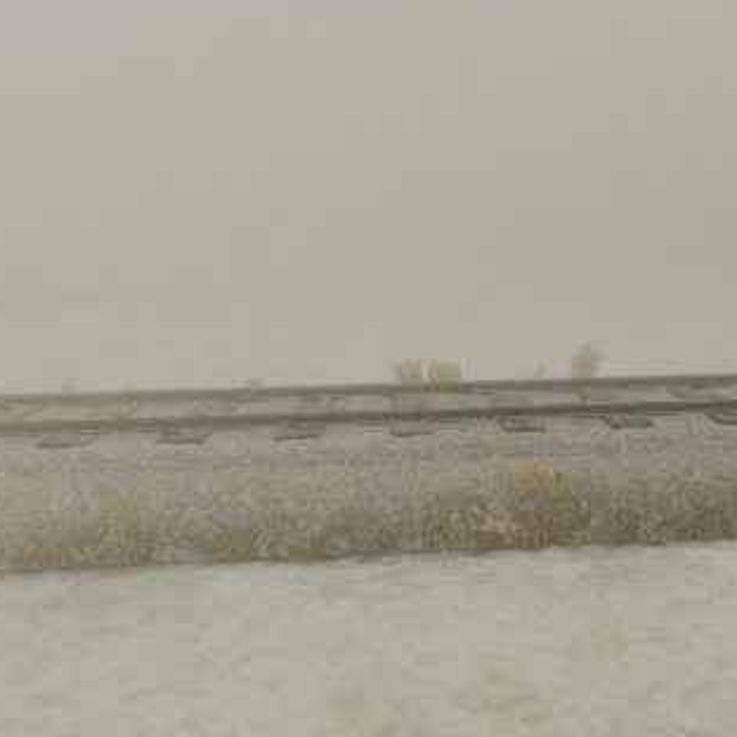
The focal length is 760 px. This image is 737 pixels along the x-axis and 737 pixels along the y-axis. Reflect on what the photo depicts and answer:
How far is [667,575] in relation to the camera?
7564 millimetres

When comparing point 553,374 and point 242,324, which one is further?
point 242,324

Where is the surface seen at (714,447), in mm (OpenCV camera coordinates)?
(4251, 980, 8735)

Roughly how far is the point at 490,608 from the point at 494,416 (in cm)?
295

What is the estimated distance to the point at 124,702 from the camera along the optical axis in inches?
267

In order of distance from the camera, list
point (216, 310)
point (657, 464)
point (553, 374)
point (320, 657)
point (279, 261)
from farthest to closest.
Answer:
1. point (279, 261)
2. point (216, 310)
3. point (553, 374)
4. point (657, 464)
5. point (320, 657)

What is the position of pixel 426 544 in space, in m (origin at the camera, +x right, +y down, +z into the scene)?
(0.65, 1.83, 7.86)

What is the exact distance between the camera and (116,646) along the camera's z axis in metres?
7.55

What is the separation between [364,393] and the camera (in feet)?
37.6

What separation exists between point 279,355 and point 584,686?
665 inches

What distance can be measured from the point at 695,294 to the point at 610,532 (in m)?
29.5

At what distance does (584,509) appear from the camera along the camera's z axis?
309 inches

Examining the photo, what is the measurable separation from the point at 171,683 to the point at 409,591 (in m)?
2.31

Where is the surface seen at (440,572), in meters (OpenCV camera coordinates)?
(0.78, 2.11, 7.78)

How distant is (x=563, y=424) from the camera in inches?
379

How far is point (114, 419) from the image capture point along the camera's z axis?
33.2 feet

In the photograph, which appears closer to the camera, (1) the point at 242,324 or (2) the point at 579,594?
(2) the point at 579,594

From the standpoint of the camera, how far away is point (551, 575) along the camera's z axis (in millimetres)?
7667

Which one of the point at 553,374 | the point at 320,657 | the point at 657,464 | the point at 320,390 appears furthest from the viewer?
the point at 553,374

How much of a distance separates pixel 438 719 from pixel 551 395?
19.8 ft

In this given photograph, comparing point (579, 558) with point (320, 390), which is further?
point (320, 390)

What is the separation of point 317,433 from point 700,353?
49.9 feet
